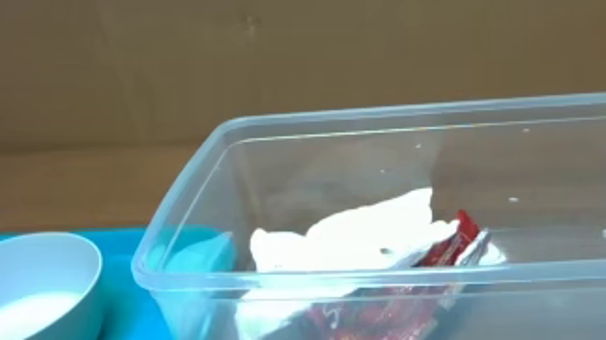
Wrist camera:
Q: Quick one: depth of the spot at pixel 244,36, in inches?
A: 23.9 inches
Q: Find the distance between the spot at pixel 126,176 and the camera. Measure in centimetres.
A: 61.7 centimetres
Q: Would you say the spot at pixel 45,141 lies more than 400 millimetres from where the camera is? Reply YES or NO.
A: YES
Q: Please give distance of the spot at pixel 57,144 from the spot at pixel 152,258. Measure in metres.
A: 0.462 metres
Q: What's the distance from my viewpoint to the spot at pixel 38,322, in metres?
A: 0.416 metres
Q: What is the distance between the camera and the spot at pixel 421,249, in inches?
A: 14.5 inches
